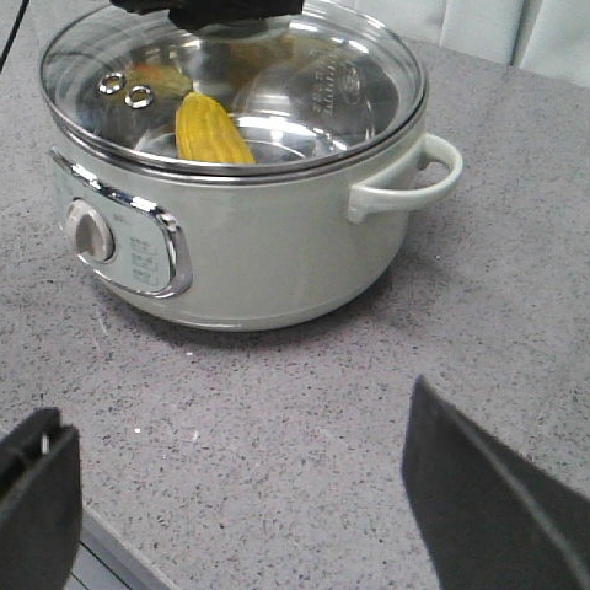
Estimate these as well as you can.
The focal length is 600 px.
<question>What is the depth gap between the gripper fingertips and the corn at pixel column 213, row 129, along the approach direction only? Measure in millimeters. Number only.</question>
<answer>328</answer>
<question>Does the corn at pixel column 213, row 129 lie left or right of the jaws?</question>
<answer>left</answer>
